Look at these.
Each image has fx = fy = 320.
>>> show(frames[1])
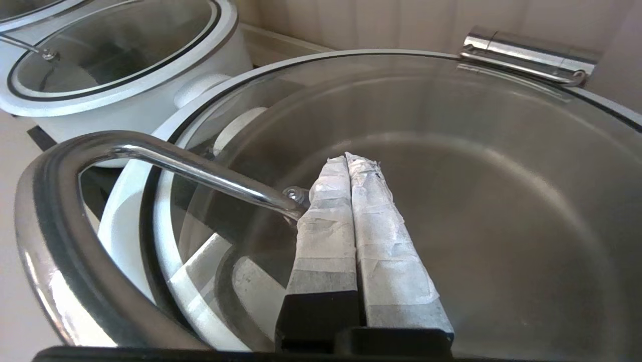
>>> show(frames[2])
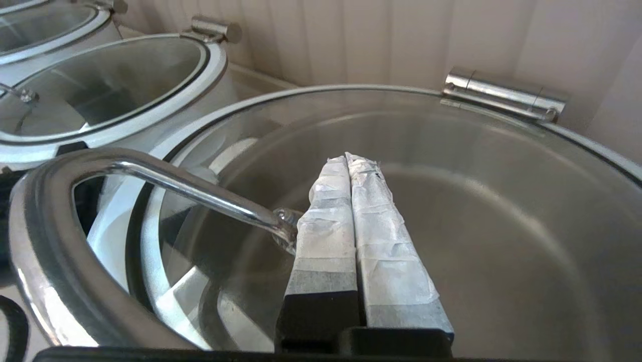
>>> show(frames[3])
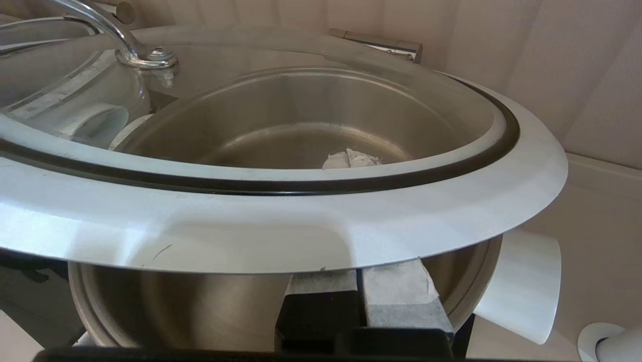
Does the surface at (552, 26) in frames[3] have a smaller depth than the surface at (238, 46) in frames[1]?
yes

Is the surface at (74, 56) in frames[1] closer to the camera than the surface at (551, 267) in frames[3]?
no

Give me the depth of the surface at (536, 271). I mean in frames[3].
186 mm

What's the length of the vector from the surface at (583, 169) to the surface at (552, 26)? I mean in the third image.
166 mm

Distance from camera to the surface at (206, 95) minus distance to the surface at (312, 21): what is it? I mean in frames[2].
-90 mm

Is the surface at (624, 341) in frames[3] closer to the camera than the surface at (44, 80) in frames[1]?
yes

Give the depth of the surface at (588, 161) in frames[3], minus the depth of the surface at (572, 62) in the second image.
51 mm

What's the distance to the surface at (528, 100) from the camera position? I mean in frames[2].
309 mm

